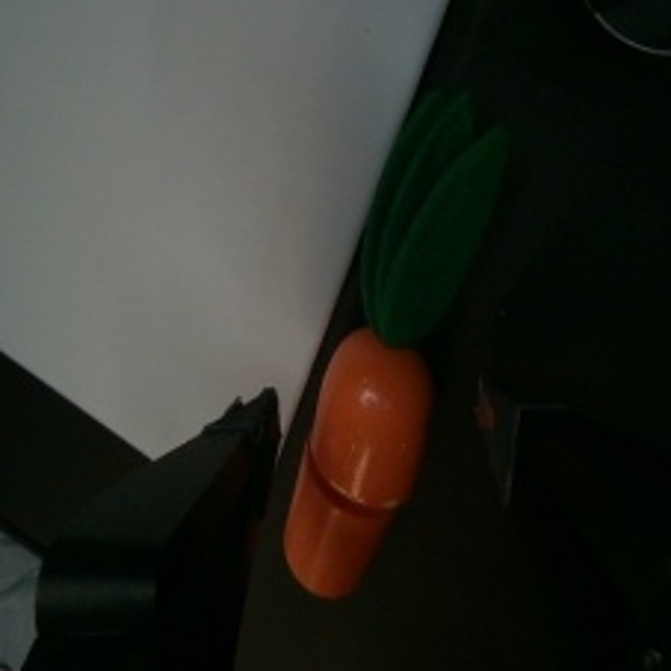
Please report the distance between the lens and pixel x=164, y=489.
Answer: Approximately 8.8 cm.
What's the z-distance of the carrot seen at x=362, y=480 from the camera?
Answer: Somewhere near 14.3 cm.
How far does the camera sit from pixel x=554, y=75?
Answer: 12.9 cm from the camera.
